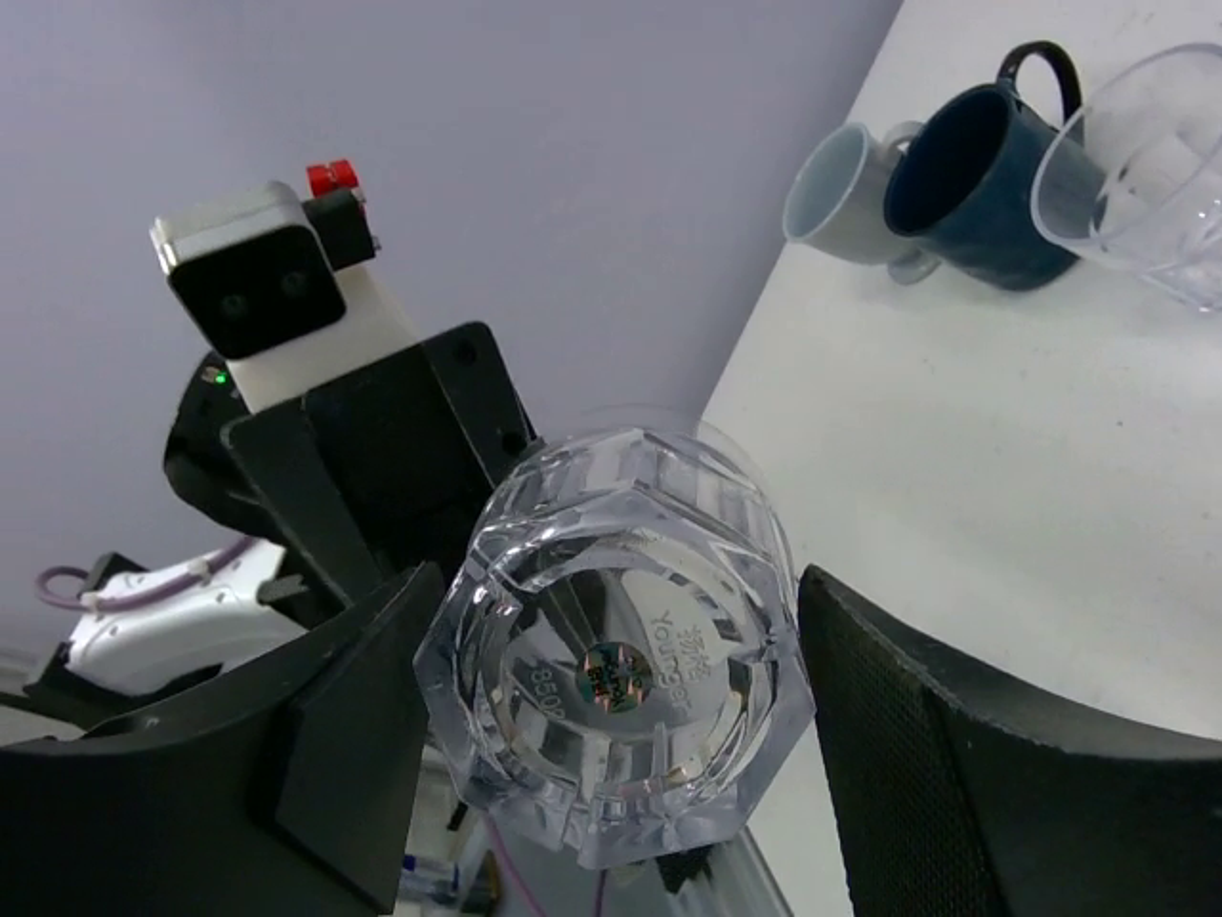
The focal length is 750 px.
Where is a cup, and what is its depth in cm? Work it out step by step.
Location: (850, 180)
Opposite edges: (856, 124), (860, 262)
Apparent size = sqrt((860 - 856)^2 + (262 - 124)^2) = 138 px
Actual size ≈ 8.8 cm
Depth = focal length * actual size / apparent size = 750 * 8.8 / 138 = 47.8 cm
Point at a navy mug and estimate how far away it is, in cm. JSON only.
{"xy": [982, 239], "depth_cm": 39.7}
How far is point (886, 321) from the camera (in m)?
0.548
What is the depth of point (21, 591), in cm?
71.2
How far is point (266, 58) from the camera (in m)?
0.617
